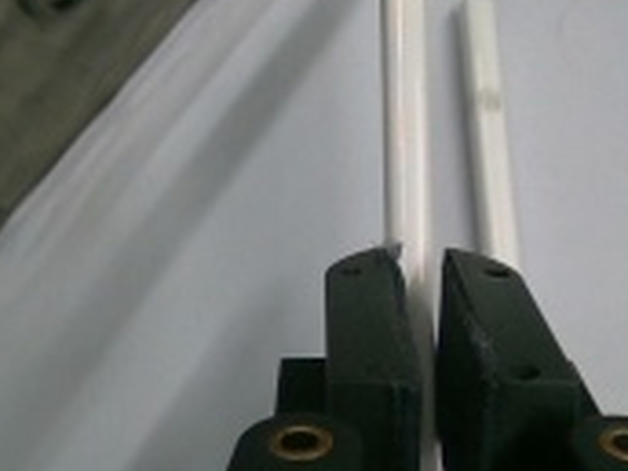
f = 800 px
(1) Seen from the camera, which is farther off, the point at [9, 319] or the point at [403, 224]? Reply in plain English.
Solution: Seen from the camera, of the point at [9, 319] and the point at [403, 224] the further one is the point at [9, 319].
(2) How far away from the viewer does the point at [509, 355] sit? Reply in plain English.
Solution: The range from the camera to the point at [509, 355] is 3.2 inches.
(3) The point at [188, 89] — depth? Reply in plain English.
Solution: The scene depth at the point at [188, 89] is 6.7 inches.
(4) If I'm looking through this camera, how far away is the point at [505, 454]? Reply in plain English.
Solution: Seen from the camera, the point at [505, 454] lies at a depth of 3.0 inches.
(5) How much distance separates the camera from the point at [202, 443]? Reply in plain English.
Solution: From where the picture was taken, the point at [202, 443] is about 5.3 inches away.
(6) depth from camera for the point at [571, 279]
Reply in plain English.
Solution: Along the camera's viewing axis, the point at [571, 279] is 6.0 inches out.
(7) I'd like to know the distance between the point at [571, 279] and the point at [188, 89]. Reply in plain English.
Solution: The vector from the point at [571, 279] to the point at [188, 89] has a length of 3.5 inches.
